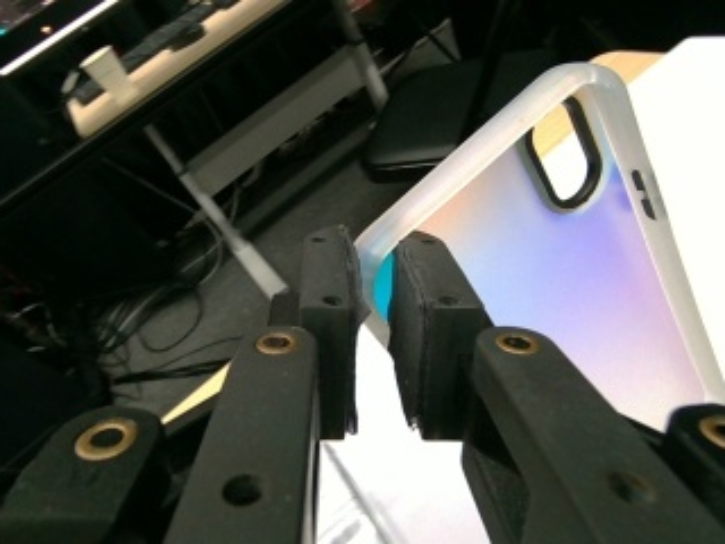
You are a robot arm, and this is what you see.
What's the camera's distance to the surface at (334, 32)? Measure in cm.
approximately 171.1 centimetres

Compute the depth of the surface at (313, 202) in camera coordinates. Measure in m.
approximately 1.800 metres

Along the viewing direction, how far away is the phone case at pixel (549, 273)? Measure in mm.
approximately 153 millimetres

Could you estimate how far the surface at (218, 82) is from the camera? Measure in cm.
approximately 165.5 centimetres

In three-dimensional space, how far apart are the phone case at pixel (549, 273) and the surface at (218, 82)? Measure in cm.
approximately 172.6 centimetres

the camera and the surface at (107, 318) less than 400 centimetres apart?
yes

